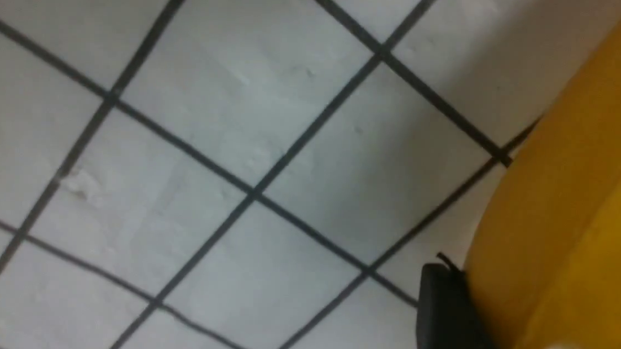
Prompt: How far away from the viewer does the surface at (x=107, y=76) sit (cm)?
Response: About 11.6 centimetres.

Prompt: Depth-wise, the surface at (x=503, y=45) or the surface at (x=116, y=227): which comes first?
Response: The surface at (x=503, y=45).

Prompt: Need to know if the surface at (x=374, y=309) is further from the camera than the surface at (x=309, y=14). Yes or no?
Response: Yes.

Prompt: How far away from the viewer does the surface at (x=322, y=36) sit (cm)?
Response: About 11.0 centimetres.

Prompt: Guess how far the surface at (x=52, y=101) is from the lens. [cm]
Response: About 11.9 centimetres.

